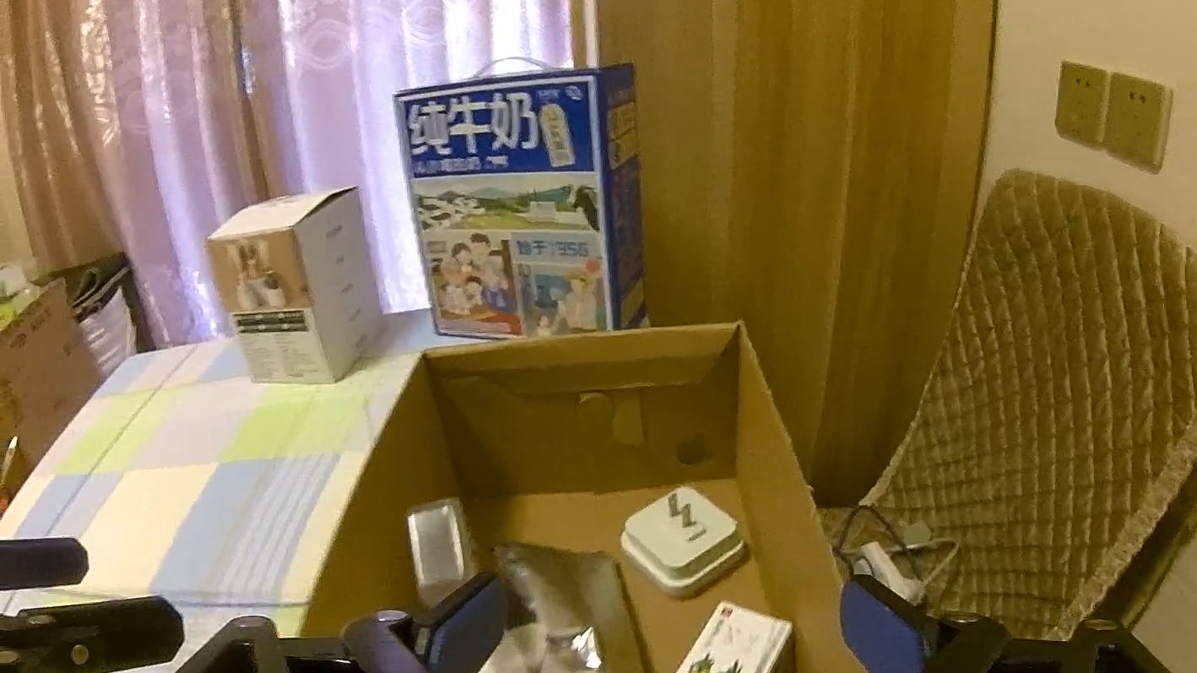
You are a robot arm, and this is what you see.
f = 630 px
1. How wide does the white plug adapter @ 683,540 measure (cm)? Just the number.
6.3
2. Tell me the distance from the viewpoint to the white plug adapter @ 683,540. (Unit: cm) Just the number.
38.0
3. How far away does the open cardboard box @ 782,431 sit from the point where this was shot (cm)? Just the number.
30.2
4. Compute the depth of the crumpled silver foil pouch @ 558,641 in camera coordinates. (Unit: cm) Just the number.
28.2
